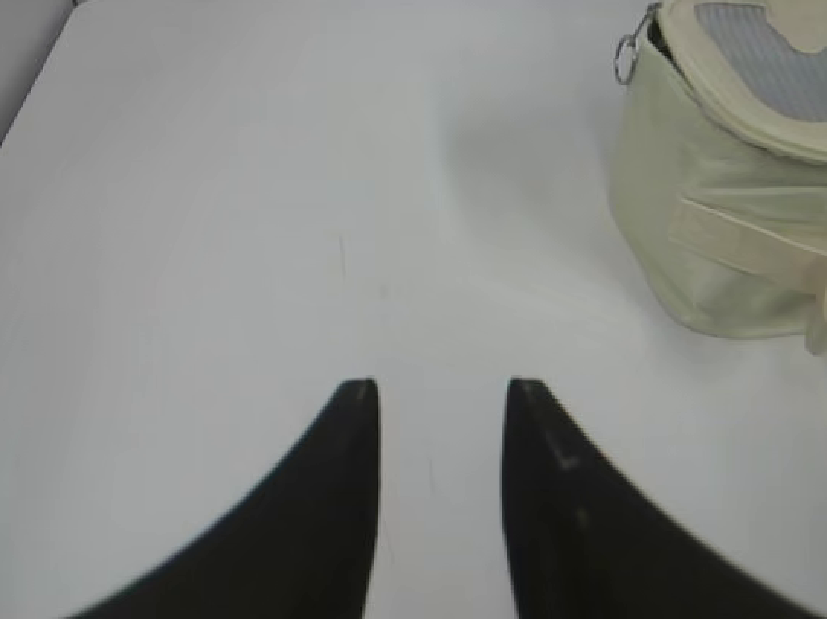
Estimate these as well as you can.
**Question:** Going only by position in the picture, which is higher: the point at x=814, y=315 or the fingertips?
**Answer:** In the picture, the point at x=814, y=315 appears higher than the fingertips.

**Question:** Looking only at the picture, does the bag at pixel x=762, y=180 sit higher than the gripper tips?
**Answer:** Yes.

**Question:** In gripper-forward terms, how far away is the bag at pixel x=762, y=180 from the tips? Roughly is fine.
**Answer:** 20cm ahead.

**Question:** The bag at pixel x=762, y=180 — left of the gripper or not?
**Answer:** No.

